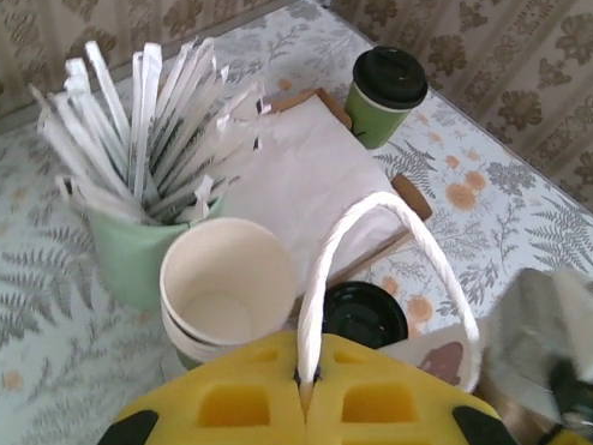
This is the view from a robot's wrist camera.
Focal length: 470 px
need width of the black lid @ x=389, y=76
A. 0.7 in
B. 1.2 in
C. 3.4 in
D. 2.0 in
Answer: C.
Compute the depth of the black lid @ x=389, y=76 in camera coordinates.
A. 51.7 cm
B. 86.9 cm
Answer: A.
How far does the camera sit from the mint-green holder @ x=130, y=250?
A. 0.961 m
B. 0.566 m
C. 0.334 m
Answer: C.
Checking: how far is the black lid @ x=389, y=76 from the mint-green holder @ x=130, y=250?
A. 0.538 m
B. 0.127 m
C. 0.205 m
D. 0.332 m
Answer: D.
